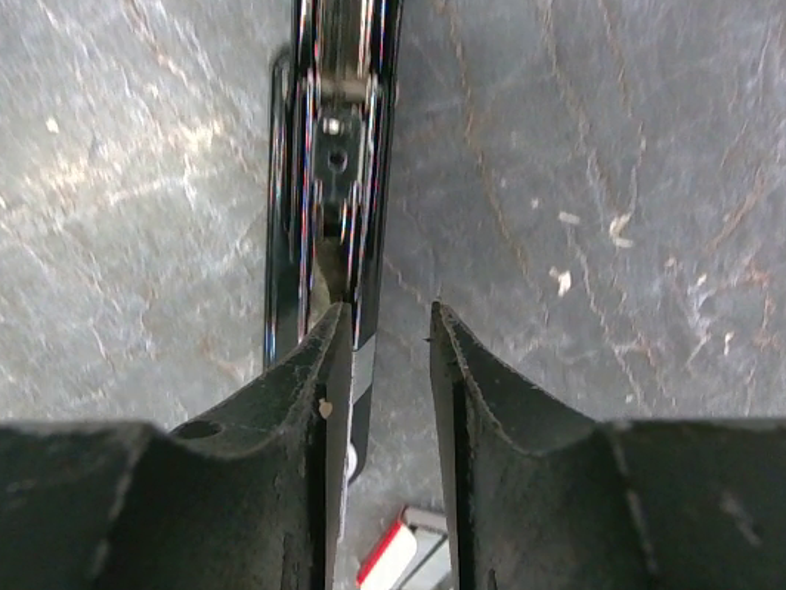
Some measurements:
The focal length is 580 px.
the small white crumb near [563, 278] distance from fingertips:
2.8 in
